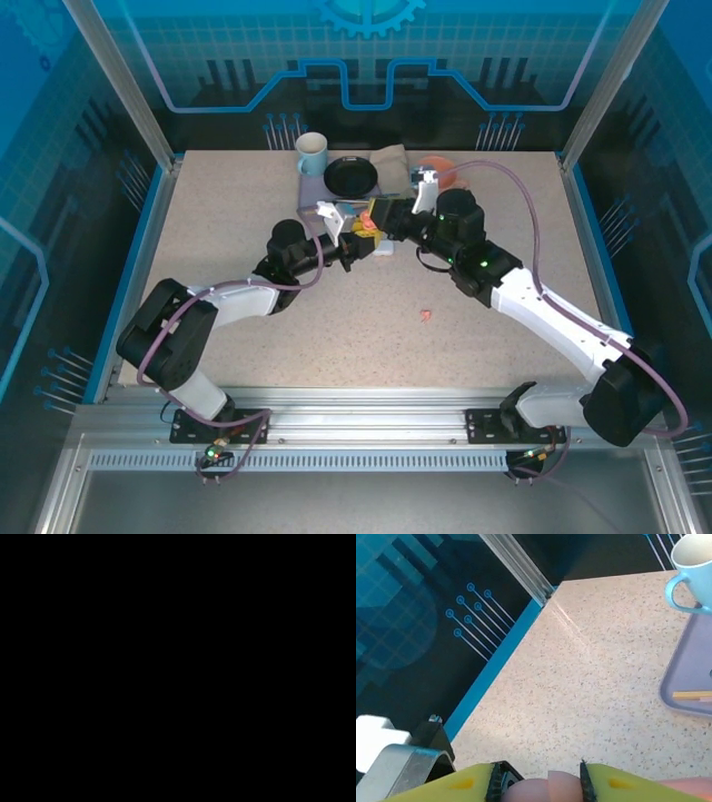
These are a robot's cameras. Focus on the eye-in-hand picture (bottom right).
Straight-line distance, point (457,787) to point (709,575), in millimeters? Approx. 446 millimeters.
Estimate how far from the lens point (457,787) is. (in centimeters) Approx. 7.9 centimeters.
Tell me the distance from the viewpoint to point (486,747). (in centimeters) Approx. 64.0 centimeters.
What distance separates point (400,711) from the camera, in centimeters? Approx. 72.6 centimeters.
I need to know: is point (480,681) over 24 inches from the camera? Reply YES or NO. YES.
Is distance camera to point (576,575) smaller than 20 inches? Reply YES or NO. NO.
